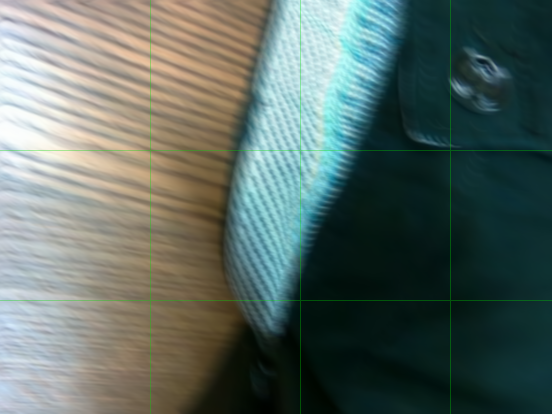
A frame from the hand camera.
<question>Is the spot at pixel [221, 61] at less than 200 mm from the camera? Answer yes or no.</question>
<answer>Yes</answer>
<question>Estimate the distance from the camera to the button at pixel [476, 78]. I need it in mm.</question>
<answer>105 mm</answer>
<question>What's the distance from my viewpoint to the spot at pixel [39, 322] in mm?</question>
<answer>87 mm</answer>
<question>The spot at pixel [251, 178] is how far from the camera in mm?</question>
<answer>89 mm</answer>
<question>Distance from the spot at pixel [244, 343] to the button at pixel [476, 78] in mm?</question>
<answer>94 mm</answer>
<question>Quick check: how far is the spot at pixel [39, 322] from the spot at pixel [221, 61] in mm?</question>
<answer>77 mm</answer>
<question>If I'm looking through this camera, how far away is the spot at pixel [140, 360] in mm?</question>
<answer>95 mm</answer>
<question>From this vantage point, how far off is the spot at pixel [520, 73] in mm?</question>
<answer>110 mm</answer>
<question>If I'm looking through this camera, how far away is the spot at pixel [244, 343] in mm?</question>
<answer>79 mm</answer>
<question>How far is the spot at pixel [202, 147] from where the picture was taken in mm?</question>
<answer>92 mm</answer>
